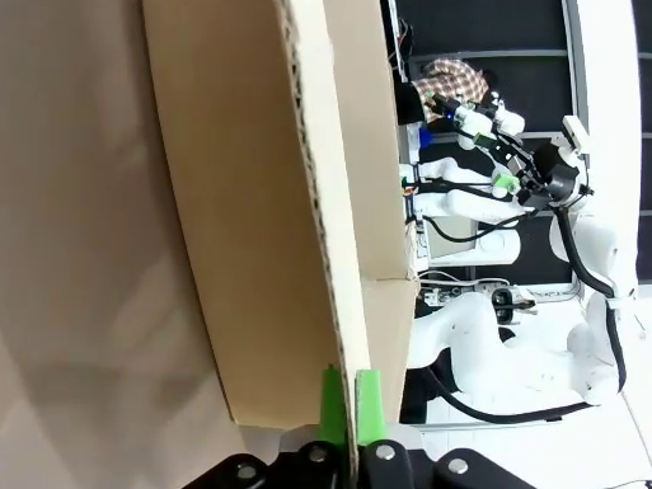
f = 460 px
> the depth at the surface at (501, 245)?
Approximately 176.6 inches.
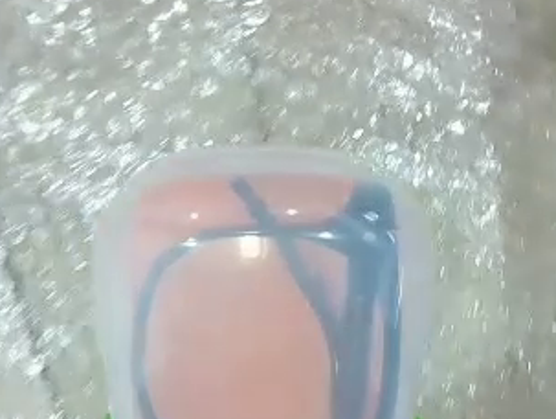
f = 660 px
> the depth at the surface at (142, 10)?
Approximately 7.4 inches.
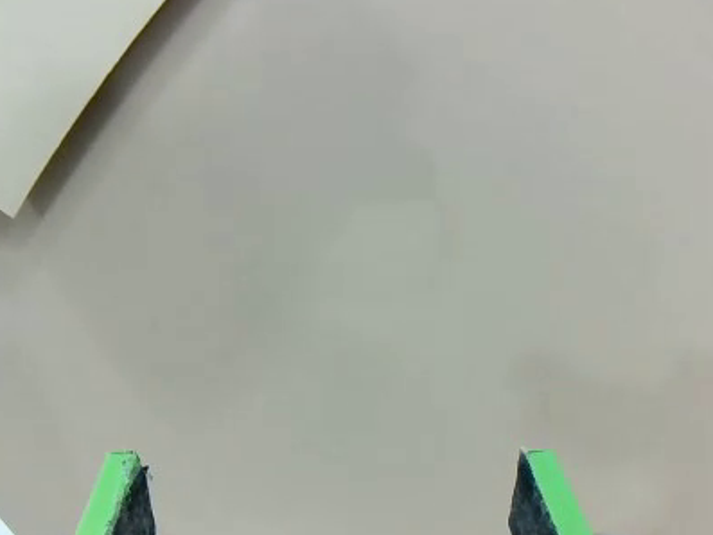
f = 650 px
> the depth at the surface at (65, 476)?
Approximately 14.7 inches.
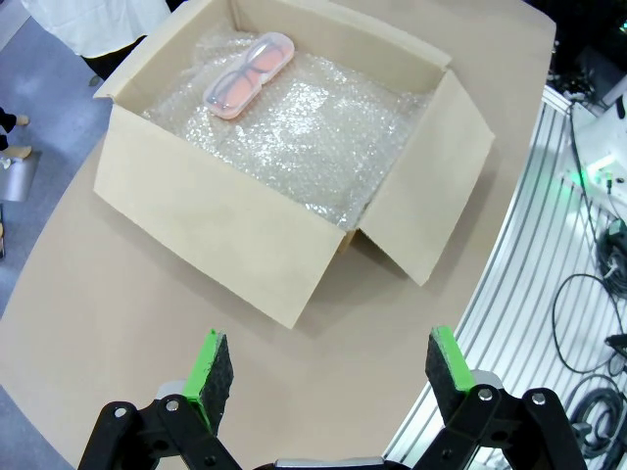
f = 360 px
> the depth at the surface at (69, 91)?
Approximately 64.3 inches.
